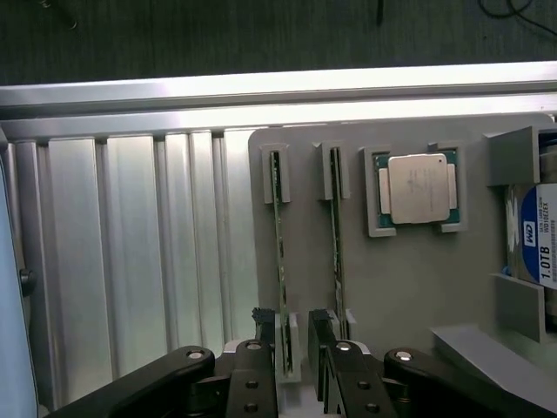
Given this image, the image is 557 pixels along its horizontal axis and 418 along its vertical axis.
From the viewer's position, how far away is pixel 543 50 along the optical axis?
1.10 meters

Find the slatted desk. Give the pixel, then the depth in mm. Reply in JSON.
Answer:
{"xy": [131, 261], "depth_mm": 234}

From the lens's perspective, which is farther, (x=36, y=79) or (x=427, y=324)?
(x=36, y=79)

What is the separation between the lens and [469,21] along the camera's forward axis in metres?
1.09

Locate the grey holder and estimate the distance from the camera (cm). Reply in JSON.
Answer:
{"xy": [408, 287], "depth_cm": 23.0}

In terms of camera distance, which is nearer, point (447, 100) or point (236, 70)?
point (447, 100)

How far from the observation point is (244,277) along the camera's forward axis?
0.767 ft

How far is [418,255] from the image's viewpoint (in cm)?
22.9

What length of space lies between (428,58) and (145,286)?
3.797ft

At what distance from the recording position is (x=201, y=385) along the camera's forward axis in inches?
3.72

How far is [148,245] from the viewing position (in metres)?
0.23

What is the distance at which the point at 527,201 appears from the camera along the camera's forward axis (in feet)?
0.67

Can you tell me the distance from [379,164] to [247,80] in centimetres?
10.4

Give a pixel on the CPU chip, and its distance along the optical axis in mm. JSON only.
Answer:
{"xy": [418, 187], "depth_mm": 215}

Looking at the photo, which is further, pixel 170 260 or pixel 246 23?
pixel 246 23

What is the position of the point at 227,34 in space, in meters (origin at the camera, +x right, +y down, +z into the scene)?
(-0.155, -0.550, 1.049)

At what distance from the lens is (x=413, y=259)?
22.9cm

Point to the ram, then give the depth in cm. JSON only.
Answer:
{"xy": [279, 252], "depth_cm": 20.5}

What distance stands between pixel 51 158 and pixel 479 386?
0.860 feet

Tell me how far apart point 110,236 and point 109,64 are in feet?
3.32

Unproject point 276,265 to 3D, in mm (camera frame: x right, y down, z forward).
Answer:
(-1, 35, 229)
